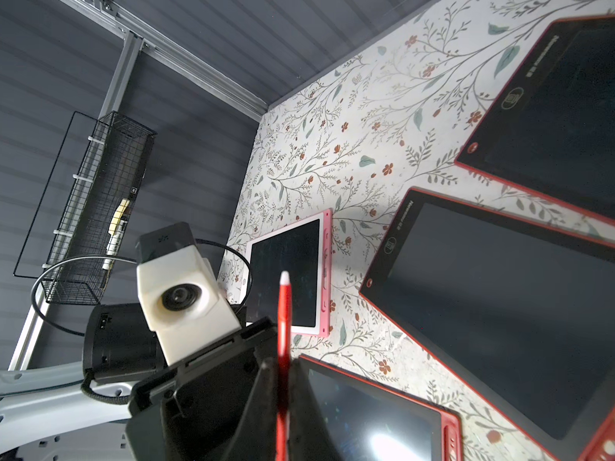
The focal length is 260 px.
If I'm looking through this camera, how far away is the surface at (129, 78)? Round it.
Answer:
24 in.
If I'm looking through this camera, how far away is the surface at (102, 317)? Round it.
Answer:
8 in.
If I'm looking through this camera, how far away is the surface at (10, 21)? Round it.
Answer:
19 in.
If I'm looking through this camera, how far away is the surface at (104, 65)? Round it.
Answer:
23 in.
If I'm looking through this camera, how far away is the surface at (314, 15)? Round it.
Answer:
19 in.
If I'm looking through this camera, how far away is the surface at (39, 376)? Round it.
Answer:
9 in.
